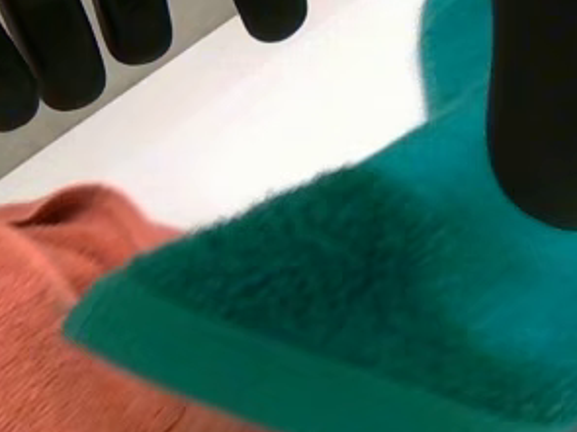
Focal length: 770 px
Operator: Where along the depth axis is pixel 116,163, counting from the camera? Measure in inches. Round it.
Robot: I'd estimate 19 inches.
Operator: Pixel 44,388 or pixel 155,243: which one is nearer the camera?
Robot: Going with pixel 44,388.
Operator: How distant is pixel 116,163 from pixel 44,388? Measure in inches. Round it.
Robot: Just about 10 inches.
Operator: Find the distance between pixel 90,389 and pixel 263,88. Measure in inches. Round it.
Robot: The distance is about 10 inches.
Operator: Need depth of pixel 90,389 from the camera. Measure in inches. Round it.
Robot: Roughly 10 inches from the viewpoint.
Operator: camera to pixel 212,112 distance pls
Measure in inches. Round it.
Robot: Roughly 18 inches from the viewpoint.
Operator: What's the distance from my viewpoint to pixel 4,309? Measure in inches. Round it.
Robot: The camera is 10 inches from pixel 4,309.
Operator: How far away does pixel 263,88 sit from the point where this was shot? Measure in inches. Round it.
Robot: The camera is 18 inches from pixel 263,88.
